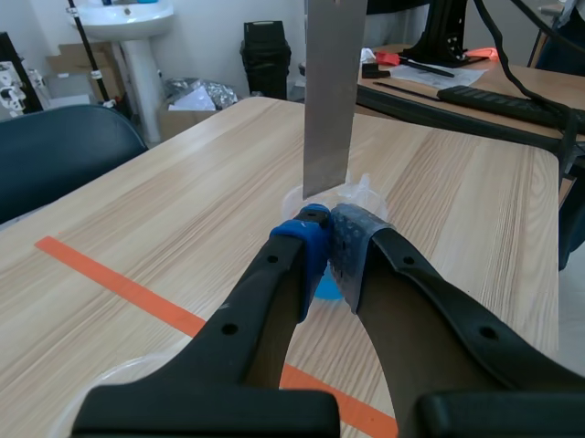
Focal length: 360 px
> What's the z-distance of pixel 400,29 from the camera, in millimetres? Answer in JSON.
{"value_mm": 1145}
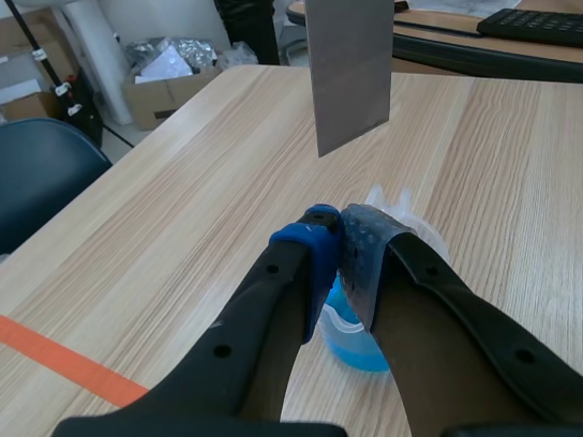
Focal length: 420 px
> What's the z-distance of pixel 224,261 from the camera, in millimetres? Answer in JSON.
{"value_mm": 392}
